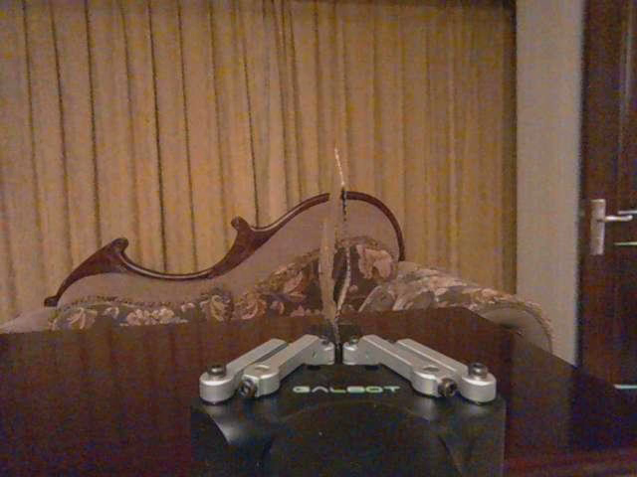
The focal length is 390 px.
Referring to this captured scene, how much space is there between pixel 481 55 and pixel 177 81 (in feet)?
6.26

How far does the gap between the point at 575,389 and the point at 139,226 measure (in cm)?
232.3

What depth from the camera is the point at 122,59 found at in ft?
7.28

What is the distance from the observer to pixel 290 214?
6.241 ft

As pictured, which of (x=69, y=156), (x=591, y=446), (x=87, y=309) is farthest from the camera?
(x=69, y=156)

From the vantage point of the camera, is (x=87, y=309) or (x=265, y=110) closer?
(x=87, y=309)

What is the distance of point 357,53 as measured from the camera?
239.4cm

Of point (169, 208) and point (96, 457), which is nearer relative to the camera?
point (96, 457)

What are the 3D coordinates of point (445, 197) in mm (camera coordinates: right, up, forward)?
(853, 289, 2527)

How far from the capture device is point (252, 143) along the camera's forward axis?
7.647 ft

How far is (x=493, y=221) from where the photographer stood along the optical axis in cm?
257.9

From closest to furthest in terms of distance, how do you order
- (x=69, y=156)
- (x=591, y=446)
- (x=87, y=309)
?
(x=591, y=446) < (x=87, y=309) < (x=69, y=156)

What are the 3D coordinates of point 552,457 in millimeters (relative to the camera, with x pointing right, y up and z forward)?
(196, -178, 317)

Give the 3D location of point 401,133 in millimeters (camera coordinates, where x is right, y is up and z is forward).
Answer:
(554, 685, 2460)

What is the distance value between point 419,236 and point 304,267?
1167 mm

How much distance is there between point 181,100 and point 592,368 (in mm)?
2504

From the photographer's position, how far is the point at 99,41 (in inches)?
86.40

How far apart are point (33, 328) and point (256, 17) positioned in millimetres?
1994

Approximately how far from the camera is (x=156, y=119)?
89.17 inches

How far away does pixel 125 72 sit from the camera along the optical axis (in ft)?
7.30

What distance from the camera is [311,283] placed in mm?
1627

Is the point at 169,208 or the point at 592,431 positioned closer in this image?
the point at 592,431

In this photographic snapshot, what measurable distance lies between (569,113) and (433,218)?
0.98m
